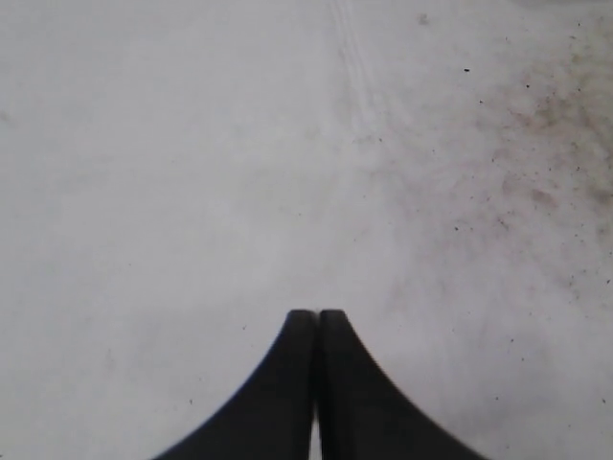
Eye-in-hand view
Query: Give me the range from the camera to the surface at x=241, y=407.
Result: 7.3 cm
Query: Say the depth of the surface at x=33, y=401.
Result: 19.5 cm
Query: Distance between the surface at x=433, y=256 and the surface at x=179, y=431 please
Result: 13.2 cm
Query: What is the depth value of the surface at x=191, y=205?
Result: 24.5 cm
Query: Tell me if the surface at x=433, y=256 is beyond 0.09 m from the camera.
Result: yes
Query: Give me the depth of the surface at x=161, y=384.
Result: 19.6 cm
